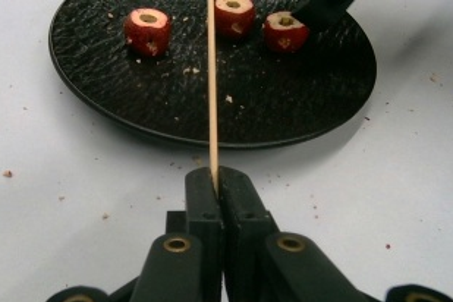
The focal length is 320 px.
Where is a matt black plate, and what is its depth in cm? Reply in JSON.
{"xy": [293, 94], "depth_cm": 19.0}
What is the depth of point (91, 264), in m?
0.137
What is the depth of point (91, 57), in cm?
19.2
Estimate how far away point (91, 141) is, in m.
0.176
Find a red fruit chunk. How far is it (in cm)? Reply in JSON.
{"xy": [147, 24], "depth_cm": 19.3}
